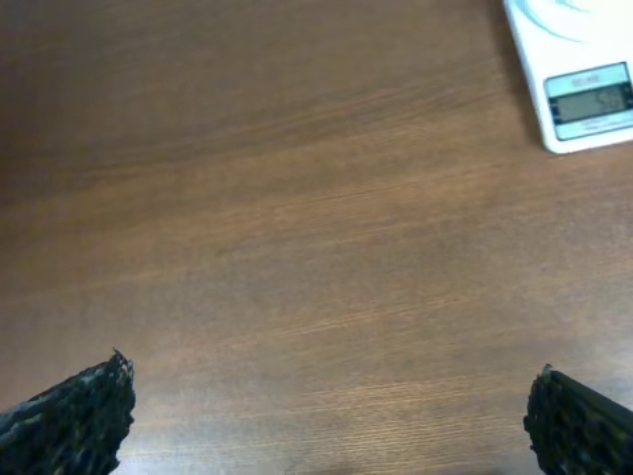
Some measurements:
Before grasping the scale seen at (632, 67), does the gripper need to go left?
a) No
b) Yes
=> a
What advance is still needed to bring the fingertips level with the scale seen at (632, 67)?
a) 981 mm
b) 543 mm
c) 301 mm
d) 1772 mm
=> c
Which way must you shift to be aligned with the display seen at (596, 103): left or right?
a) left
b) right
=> b
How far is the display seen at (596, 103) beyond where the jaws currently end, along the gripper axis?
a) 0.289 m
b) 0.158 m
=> a
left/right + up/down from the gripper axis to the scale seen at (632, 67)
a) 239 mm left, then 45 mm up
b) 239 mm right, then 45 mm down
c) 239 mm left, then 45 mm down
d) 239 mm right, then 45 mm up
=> d
